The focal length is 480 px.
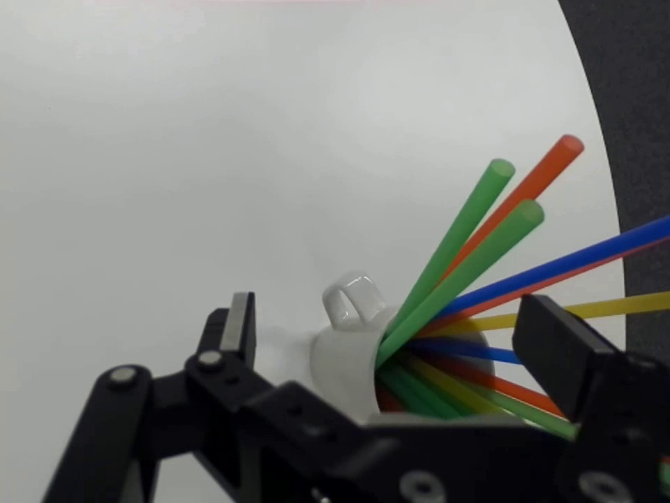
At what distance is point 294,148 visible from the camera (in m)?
0.377

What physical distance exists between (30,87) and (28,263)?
0.377 ft

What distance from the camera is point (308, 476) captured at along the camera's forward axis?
0.079 meters

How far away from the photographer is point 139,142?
0.322 meters

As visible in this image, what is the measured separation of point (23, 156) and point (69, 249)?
0.066 metres

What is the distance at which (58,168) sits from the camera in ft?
0.968

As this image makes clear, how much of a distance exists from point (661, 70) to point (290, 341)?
7.213 ft

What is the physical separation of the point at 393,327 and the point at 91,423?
177 mm

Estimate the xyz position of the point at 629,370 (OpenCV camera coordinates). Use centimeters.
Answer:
(6.5, 2.6, 11.3)

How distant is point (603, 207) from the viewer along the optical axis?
1.758ft

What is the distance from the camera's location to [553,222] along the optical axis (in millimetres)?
500

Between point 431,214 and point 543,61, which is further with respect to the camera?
point 543,61

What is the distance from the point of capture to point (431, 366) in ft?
1.024

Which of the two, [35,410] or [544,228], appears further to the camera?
[544,228]

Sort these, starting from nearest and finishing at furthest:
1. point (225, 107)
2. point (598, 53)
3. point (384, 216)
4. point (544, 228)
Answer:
point (225, 107)
point (384, 216)
point (544, 228)
point (598, 53)

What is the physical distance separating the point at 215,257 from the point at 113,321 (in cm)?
8.0

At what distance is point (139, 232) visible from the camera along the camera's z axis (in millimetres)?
314

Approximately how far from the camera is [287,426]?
85mm

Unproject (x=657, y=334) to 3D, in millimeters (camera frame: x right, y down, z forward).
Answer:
(1097, 284, 1756)

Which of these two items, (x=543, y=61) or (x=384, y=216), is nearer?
(x=384, y=216)

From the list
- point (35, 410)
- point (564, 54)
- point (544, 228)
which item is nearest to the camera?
point (35, 410)

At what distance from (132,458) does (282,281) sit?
276 mm

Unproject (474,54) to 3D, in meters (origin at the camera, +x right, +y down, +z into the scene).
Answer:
(0.134, -0.192, 0.481)
